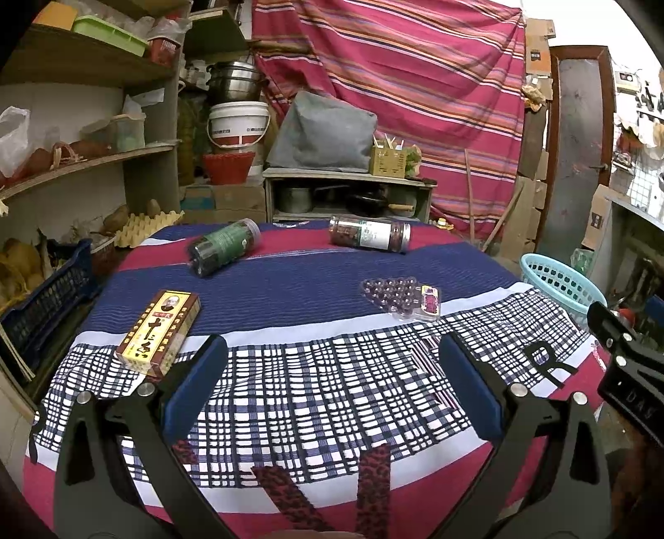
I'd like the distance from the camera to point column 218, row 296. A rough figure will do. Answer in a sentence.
From the lens, point column 218, row 296 is about 33 centimeters away.
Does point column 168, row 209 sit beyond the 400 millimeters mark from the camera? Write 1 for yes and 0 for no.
1
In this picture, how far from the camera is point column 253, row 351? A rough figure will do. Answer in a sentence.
Point column 253, row 351 is at a depth of 25 centimeters.
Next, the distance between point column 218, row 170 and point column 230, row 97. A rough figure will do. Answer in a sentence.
As the crow flies, point column 218, row 170 to point column 230, row 97 is 41 centimeters.
